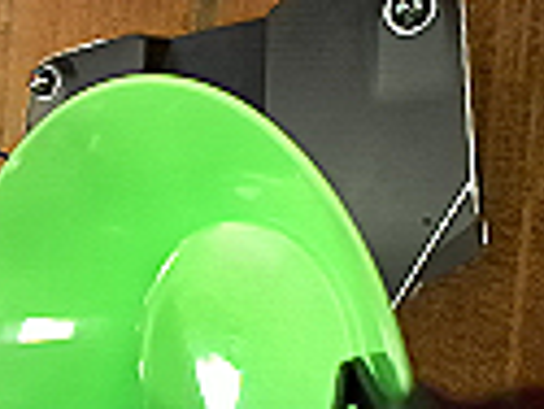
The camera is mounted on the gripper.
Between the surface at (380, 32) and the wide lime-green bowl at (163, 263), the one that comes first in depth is the wide lime-green bowl at (163, 263).
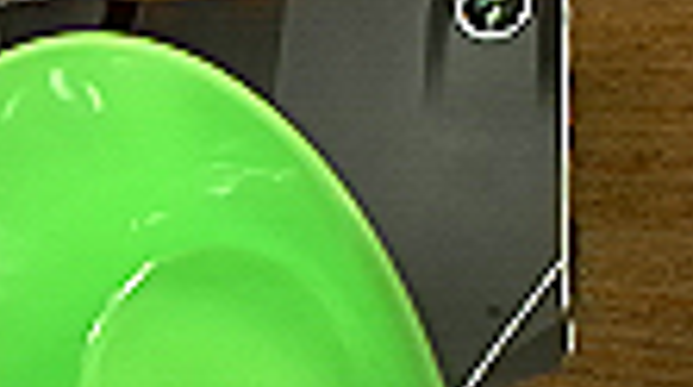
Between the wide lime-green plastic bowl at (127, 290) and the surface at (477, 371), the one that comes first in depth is the wide lime-green plastic bowl at (127, 290).
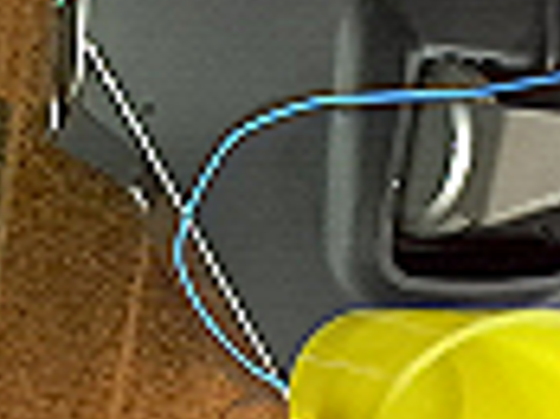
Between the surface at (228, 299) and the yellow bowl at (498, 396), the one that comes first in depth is the yellow bowl at (498, 396).
